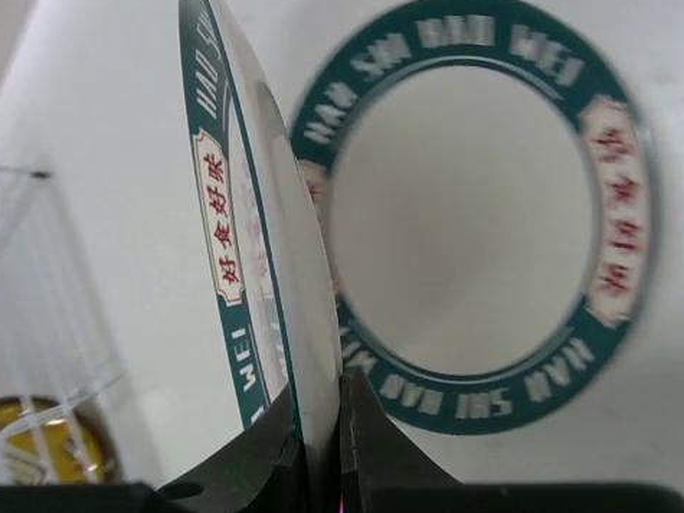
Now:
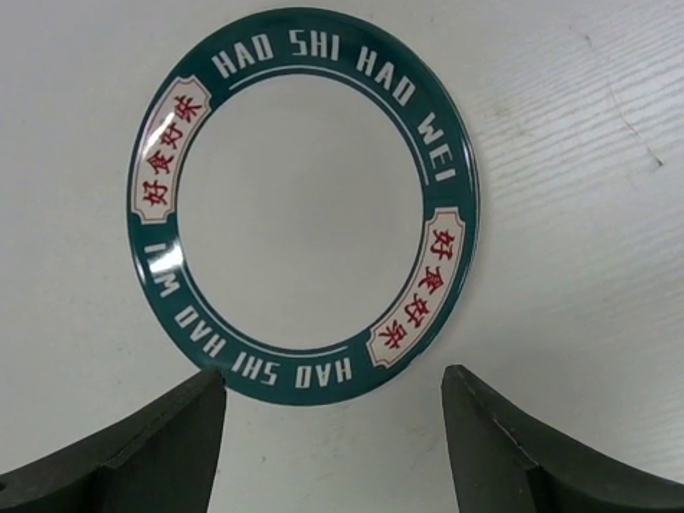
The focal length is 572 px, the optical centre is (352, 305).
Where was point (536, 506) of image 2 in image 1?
on the gripper
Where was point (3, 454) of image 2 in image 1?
hidden
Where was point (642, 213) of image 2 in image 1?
out of view
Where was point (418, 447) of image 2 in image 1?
hidden
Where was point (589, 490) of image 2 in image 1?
on the gripper
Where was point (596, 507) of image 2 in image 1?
on the gripper
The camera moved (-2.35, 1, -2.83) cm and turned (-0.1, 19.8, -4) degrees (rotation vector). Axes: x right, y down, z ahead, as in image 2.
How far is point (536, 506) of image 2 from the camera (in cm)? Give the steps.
In image 1: it moves with the camera, so can't triangulate
Estimated depth ≈ 7.3 cm
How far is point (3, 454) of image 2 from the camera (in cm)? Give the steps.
In image 1: hidden, so can't triangulate
Estimated depth ≈ 39.0 cm
